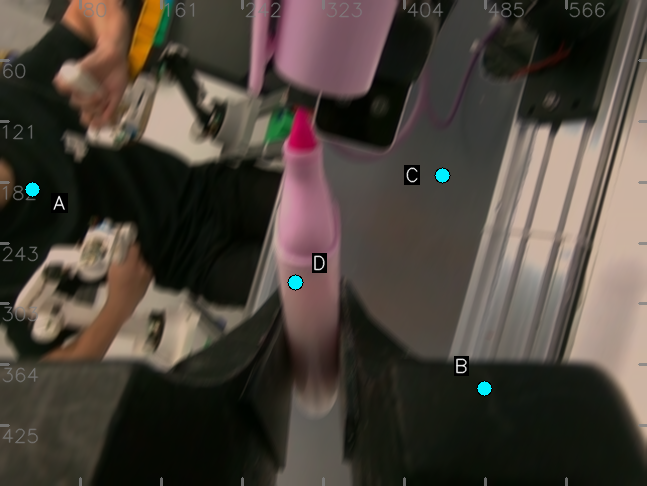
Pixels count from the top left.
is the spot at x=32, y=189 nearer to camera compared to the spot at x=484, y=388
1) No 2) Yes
1)

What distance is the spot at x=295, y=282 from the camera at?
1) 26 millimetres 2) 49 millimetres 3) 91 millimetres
3)

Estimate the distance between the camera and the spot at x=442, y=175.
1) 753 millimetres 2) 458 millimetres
2)

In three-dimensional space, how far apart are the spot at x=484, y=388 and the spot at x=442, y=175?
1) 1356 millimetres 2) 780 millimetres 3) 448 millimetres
3)

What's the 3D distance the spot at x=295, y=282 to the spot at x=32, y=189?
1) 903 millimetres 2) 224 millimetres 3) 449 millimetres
1)

